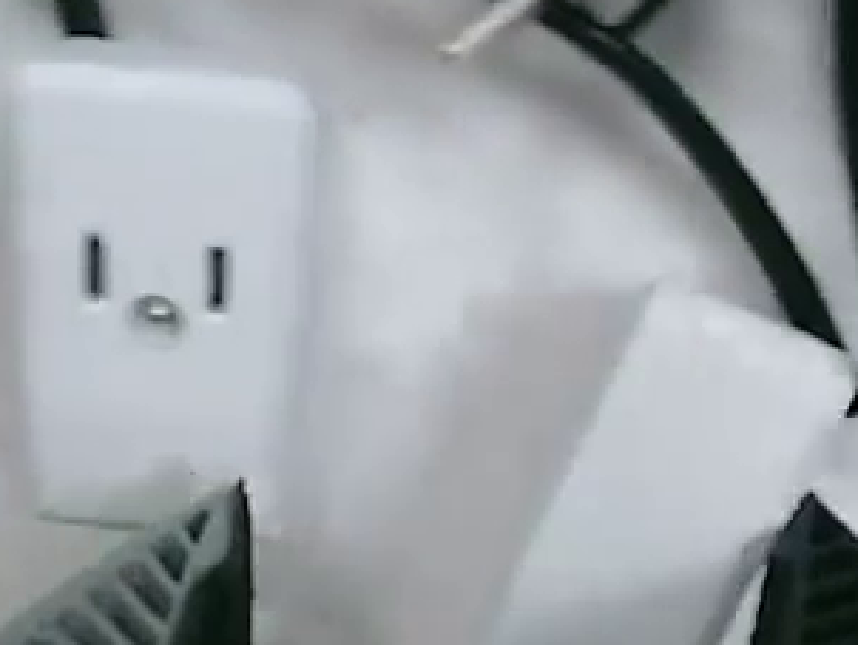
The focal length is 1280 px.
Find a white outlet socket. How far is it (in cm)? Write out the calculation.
Pixel: (166, 200)
Opposite edges: (14, 279), (312, 294)
Size in the image = sqrt((312 - 14)**2 + (294 - 279)**2) = 298 px
True size ~ 3.2 cm
Distance from the camera = focal length * true size / size in the image = 1280 * 3.2 / 298 = 13.7 cm
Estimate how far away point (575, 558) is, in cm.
13.1
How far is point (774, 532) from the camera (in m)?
0.12
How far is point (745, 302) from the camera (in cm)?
14.1
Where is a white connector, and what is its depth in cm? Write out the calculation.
Pixel: (720, 413)
Opposite edges: (544, 520), (734, 612)
Size in the image = sqrt((734 - 544)**2 + (612 - 520)**2) = 211 px
True size ~ 2.0 cm
Distance from the camera = focal length * true size / size in the image = 1280 * 2.0 / 211 = 12.1 cm
